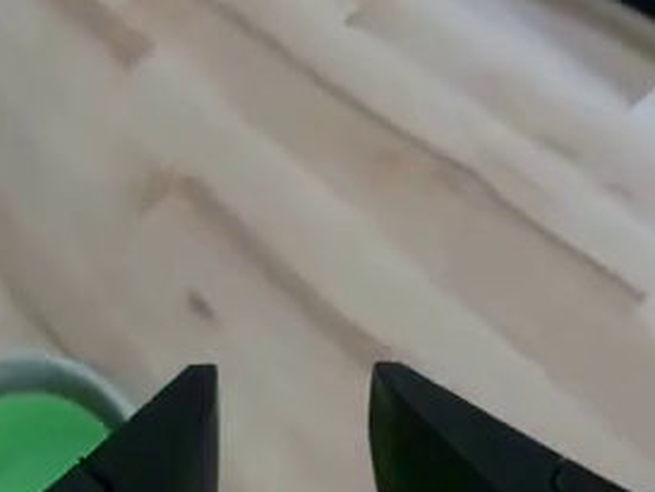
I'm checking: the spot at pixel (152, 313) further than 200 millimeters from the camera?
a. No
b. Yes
b
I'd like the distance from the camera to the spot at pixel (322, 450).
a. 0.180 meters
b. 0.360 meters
b
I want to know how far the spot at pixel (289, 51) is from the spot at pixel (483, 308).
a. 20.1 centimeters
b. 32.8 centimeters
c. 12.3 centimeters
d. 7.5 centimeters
a
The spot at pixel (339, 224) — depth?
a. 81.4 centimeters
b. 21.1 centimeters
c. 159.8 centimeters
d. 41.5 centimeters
d
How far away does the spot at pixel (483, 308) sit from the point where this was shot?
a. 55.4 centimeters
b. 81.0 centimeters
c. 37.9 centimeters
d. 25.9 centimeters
c
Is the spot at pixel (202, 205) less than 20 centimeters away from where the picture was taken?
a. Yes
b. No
b
